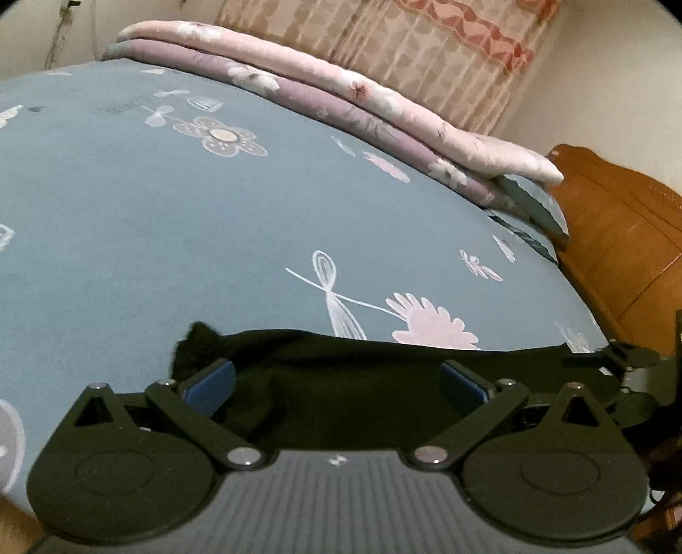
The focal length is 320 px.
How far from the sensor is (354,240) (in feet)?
1.359

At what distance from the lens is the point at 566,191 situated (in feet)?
4.129

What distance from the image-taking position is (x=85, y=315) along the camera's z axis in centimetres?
16.5

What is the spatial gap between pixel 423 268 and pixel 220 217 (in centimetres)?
28.8

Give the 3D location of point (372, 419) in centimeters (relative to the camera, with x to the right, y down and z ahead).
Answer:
(2.5, 9.5, 21.1)

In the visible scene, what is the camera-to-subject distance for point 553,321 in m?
0.605

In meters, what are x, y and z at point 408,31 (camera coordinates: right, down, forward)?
(0.533, -1.919, 1.762)

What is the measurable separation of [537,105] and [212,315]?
2.788 metres

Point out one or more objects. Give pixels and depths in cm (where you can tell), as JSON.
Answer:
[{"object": "black garment", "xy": [341, 383], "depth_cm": 21.8}, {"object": "blue flowered sheet", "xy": [170, 235], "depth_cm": 26.1}, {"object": "wooden headboard", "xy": [617, 238]}]

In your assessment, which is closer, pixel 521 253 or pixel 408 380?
pixel 408 380

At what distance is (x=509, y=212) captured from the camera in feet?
3.685

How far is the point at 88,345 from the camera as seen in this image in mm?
154

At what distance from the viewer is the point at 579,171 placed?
1238mm

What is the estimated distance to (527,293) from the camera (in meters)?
0.633

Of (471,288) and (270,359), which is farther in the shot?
(471,288)

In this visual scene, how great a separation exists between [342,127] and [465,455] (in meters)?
1.068

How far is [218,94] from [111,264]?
0.722m

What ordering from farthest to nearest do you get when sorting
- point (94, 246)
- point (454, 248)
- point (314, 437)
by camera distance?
point (454, 248)
point (94, 246)
point (314, 437)
